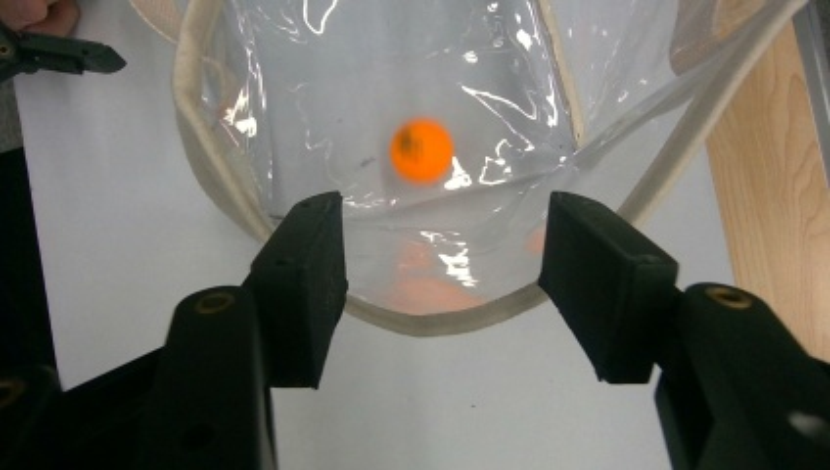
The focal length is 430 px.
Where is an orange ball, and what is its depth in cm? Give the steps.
Pixel: (421, 141)
Edge pixels: (398, 173), (443, 129)
Span in pixels = sqrt((443 - 398)^2 + (173 - 129)^2) = 63 px
Physical span: about 4.6 cm
Distance = focal length * physical span / span in pixels = 430 * 4.6 / 63 = 31.4 cm
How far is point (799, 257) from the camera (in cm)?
31.7
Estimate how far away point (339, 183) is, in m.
0.31
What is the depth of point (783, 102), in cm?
32.4
